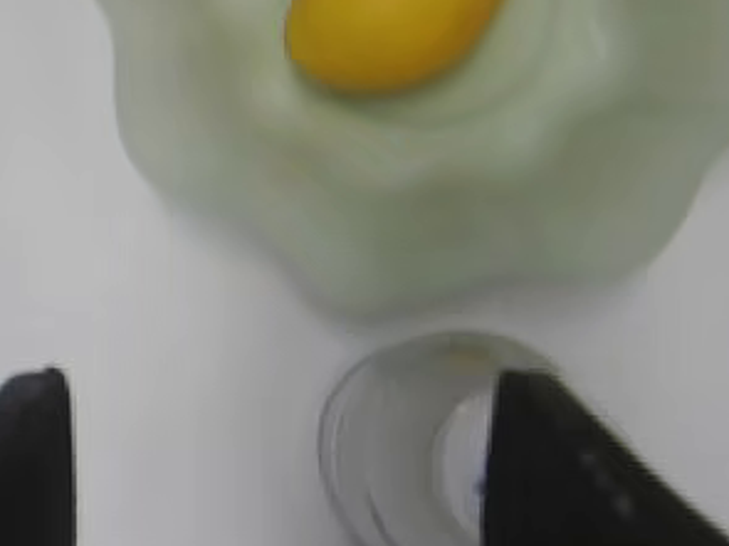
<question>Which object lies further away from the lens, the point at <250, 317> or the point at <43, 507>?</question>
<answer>The point at <250, 317>.</answer>
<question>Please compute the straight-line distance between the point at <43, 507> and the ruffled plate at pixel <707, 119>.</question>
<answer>27.4 cm.</answer>
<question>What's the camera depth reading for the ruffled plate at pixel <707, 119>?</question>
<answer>34.2 cm.</answer>
